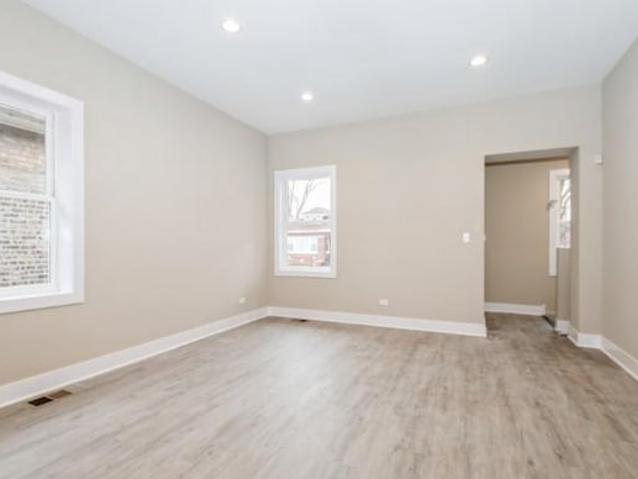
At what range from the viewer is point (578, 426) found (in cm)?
232

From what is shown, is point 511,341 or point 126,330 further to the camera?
point 511,341

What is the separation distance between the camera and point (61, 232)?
2.82 m

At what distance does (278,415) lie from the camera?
2.35 metres

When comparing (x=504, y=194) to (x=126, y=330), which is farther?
(x=504, y=194)

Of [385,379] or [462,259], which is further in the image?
[462,259]

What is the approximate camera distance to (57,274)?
280 cm

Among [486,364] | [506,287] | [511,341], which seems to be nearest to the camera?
[486,364]

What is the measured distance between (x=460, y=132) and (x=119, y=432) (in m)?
4.77

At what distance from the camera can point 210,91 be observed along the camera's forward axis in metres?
4.09

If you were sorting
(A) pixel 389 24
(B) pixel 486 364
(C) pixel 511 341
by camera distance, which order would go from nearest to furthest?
1. (A) pixel 389 24
2. (B) pixel 486 364
3. (C) pixel 511 341

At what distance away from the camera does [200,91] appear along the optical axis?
4.09m

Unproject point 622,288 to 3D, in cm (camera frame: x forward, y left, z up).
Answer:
(352, -287, -47)

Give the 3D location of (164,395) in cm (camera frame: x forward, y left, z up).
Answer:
(260, 118, -119)

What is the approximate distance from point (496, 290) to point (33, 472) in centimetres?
637

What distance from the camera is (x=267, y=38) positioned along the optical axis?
3.09 metres

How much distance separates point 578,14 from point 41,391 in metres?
5.07

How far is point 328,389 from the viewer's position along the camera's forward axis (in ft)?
9.21

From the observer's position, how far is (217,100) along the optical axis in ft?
14.3

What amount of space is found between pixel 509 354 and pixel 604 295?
1270mm

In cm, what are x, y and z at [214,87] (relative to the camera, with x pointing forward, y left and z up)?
(397, 121, 174)

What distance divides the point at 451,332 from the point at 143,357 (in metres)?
3.68

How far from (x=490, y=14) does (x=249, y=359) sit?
3.65 meters
